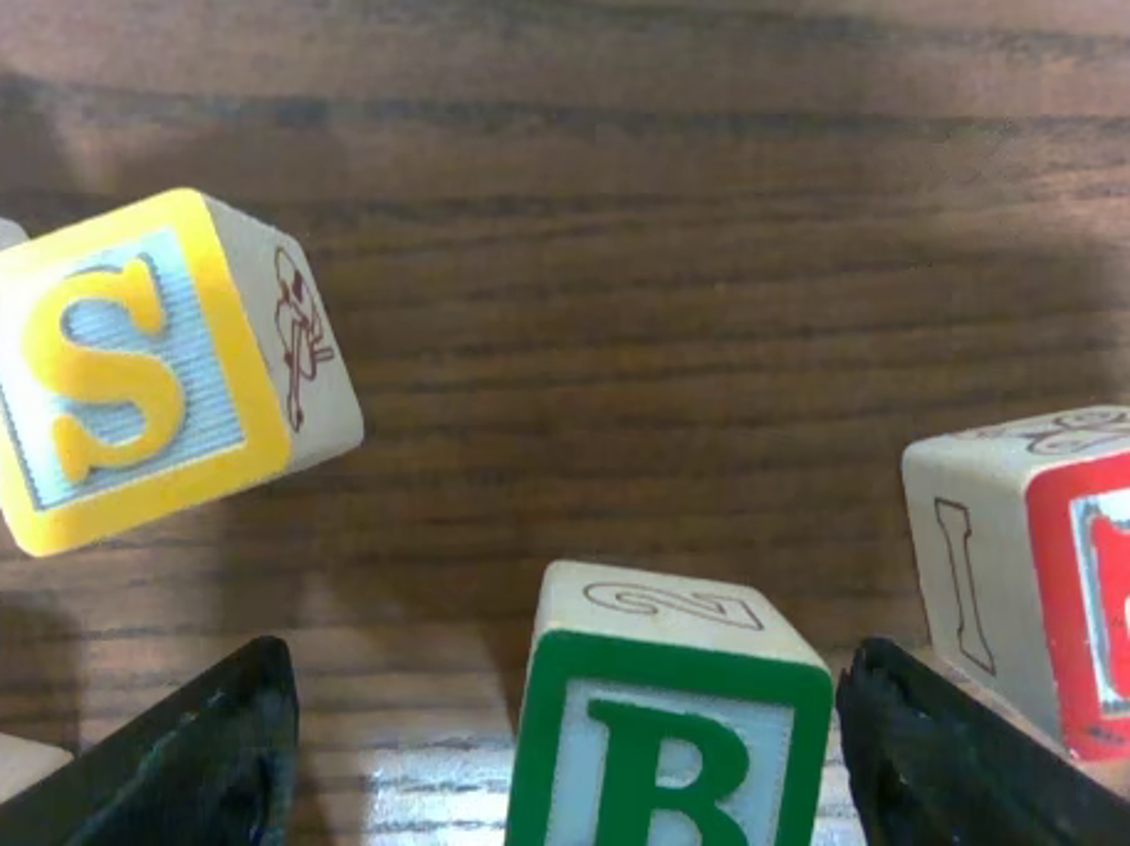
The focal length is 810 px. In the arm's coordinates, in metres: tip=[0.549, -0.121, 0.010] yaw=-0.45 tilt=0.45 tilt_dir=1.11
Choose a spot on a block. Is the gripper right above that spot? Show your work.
Block: pixel (673, 723)
Going straight down, the gripper lands at: (554, 685)
Gap right in the image ≈ 0.011 m
Gap up in the image ≈ 0.002 m
Image right, in the arm's axes = (cos(yaw), sin(yaw)) = (cos(-0.45), sin(-0.45)) = (0.900, -0.435)
Image up, in the arm's axes = (-sin(yaw), cos(yaw)) = (0.435, 0.900)
Move = gap right × image right + gap up × image up = 0.011 × (0.900, -0.435) + 0.002 × (0.435, 0.900) = (0.011, -0.003) m
Target = tip + move = (0.549, -0.121) + (0.011, -0.003) = (0.560, -0.124) m
Distance to move = √(0.011² + (-0.003)²) = 0.011 m
Lined up (within 0.02 m)? 0.011 < 0.02, so yes
